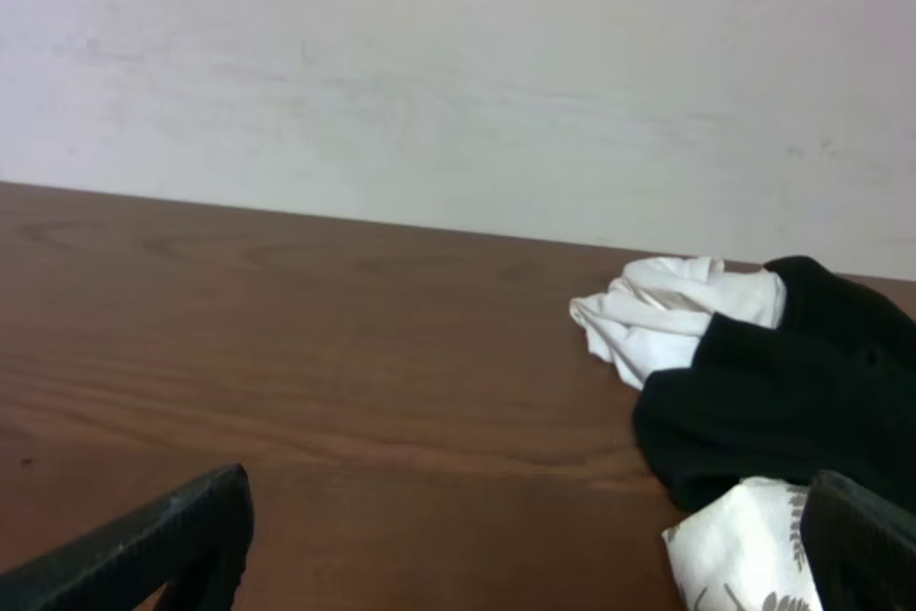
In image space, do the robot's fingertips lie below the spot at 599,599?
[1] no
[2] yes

[1]

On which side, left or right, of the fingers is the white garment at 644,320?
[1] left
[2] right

[2]

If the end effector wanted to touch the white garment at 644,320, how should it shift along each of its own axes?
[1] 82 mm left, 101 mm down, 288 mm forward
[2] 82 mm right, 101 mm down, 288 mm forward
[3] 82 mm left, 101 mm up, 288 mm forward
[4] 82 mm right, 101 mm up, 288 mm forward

[2]

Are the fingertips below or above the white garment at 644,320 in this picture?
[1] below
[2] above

[1]

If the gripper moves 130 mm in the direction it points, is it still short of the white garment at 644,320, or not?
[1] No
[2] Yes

[2]

